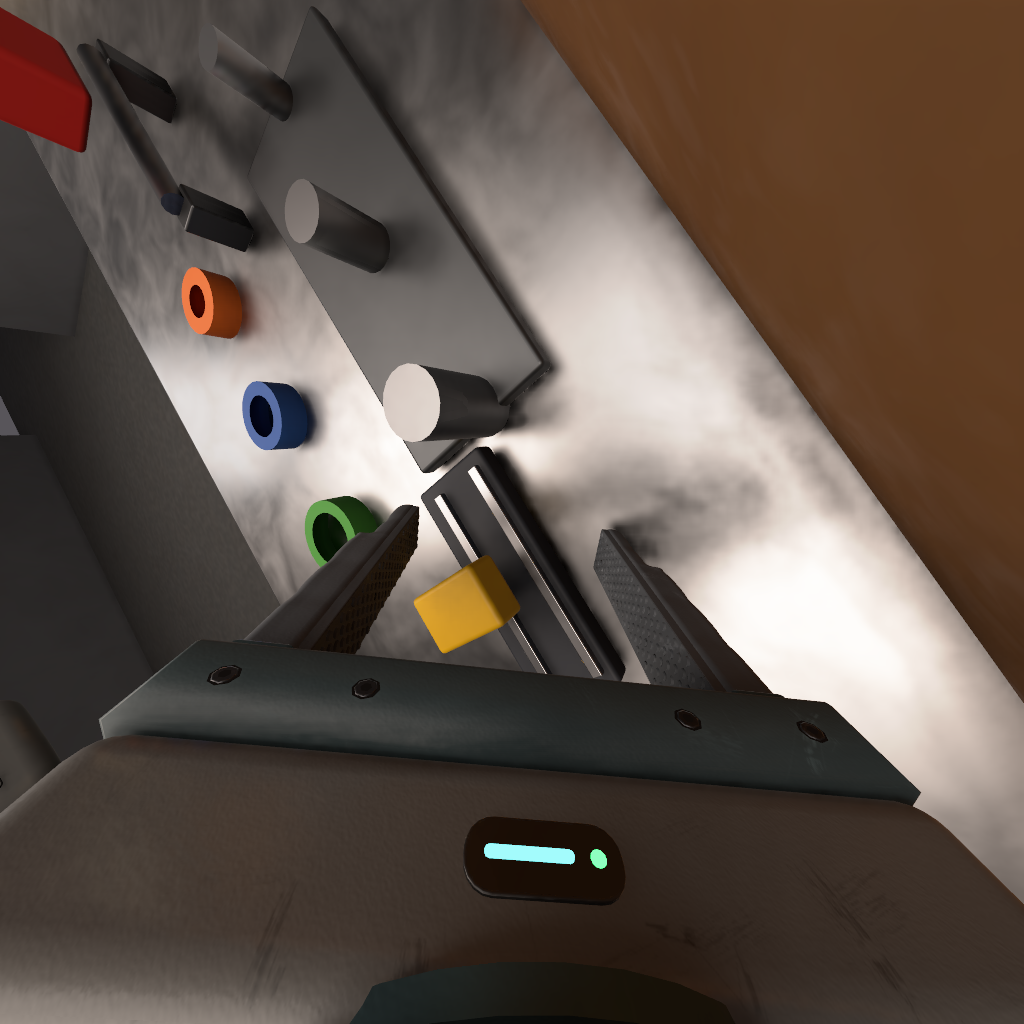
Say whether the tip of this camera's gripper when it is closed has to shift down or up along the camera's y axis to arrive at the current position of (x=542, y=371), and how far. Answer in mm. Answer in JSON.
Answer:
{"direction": "up", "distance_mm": 91}

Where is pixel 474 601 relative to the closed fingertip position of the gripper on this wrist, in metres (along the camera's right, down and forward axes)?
(-0.017, 0.031, -0.018)

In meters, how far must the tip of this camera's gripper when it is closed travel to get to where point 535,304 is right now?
0.130

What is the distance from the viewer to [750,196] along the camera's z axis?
3.34 inches

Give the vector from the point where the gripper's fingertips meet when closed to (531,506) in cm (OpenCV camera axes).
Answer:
(1.4, -1.8, 2.8)

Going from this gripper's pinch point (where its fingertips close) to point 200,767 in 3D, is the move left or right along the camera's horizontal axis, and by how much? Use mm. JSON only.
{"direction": "left", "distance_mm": 39}

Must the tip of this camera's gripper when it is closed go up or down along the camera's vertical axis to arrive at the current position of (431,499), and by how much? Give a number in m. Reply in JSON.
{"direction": "up", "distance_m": 0.022}

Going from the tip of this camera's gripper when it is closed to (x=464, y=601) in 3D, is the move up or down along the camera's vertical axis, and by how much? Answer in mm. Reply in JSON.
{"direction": "down", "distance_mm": 31}

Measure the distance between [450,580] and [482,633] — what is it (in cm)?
3.1

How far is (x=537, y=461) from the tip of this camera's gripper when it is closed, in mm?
52

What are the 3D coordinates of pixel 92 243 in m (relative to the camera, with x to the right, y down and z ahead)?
(-0.493, -0.315, 0.444)

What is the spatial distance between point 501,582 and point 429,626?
0.160 feet

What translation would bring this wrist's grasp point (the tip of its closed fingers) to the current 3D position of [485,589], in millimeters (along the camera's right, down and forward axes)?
(-11, 24, -20)

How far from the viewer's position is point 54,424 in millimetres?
3378

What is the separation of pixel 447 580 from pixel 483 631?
32mm

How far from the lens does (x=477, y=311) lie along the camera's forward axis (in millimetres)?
210

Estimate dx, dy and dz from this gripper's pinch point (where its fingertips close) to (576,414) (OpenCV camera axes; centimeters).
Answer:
(3.8, -6.8, 0.2)

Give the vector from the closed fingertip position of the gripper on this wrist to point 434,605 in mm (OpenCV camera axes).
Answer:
(-40, 36, -4)

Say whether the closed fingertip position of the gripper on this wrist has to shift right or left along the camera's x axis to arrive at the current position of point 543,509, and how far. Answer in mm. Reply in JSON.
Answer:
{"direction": "right", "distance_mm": 21}

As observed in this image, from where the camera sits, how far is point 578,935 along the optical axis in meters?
0.039
